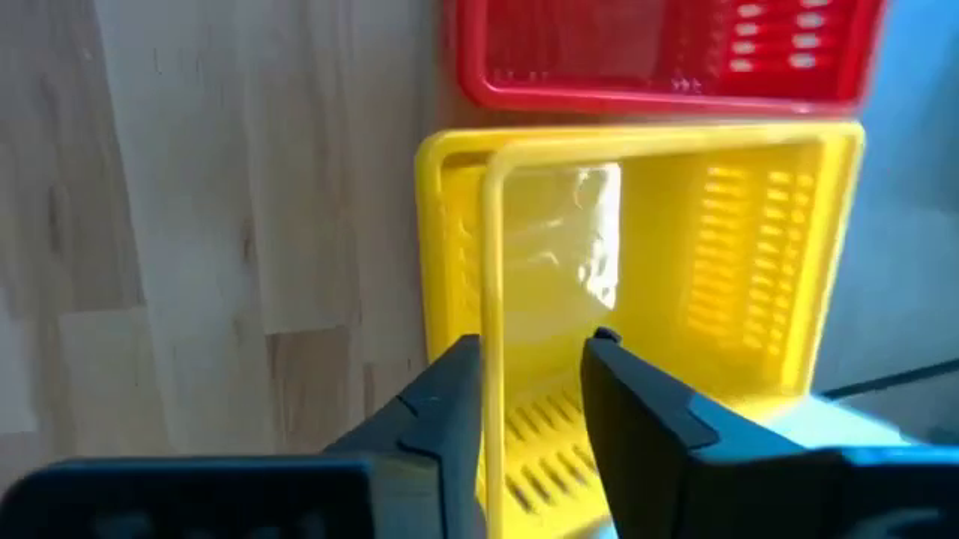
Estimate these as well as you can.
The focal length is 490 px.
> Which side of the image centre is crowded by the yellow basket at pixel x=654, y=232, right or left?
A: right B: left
A: right
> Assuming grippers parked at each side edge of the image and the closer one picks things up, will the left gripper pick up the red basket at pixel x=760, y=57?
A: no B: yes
A: no
